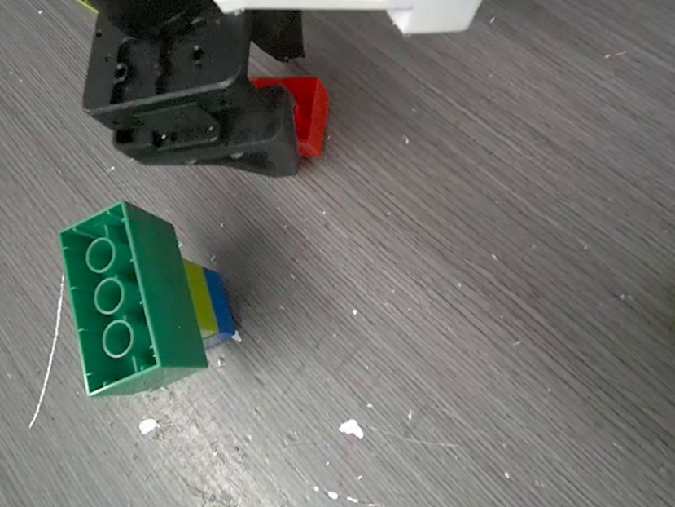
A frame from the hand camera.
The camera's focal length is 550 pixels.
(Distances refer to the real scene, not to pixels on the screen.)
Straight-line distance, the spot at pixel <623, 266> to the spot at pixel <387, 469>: 131mm.
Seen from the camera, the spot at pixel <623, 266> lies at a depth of 238mm.
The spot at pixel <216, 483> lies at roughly 267mm from the camera.
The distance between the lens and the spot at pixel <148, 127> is 205mm.
